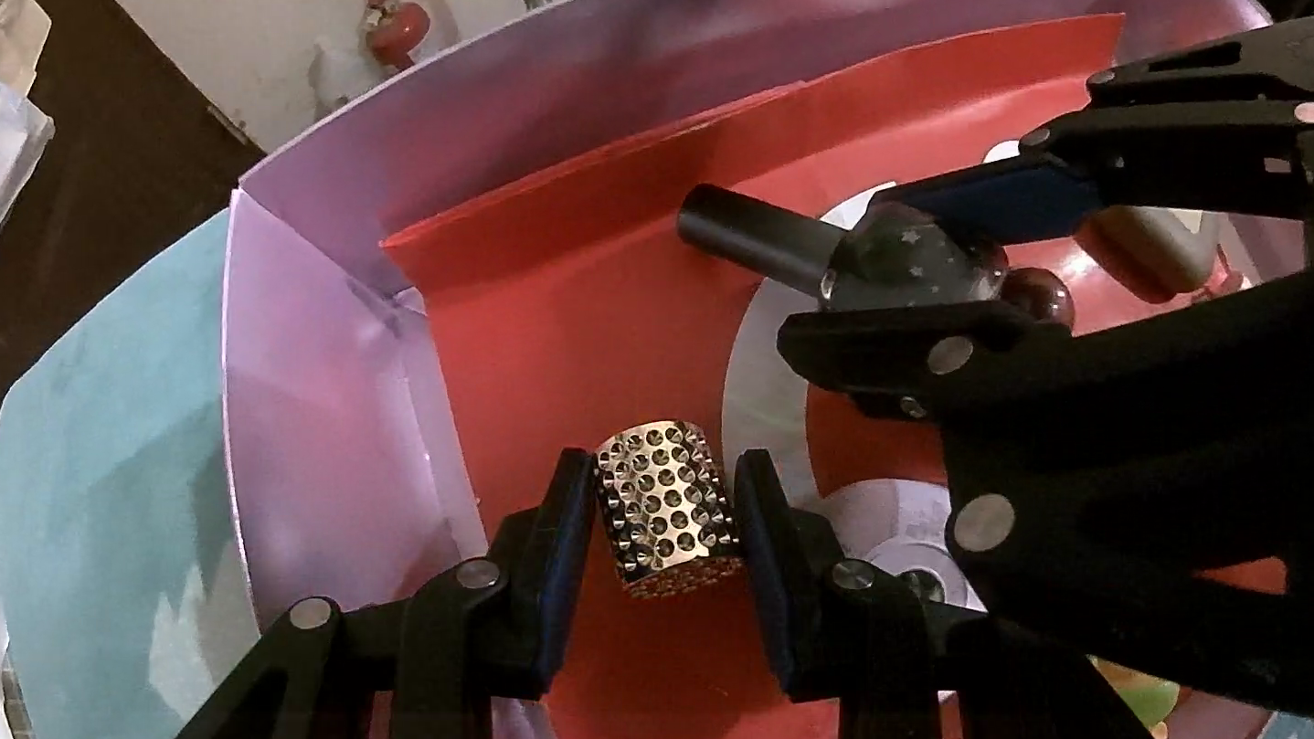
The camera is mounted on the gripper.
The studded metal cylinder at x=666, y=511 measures 1.0in across.
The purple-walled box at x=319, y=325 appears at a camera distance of 4.5in.
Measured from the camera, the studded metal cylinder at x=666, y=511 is 4.2in away.
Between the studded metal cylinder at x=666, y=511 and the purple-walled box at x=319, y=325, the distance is 3.5in.
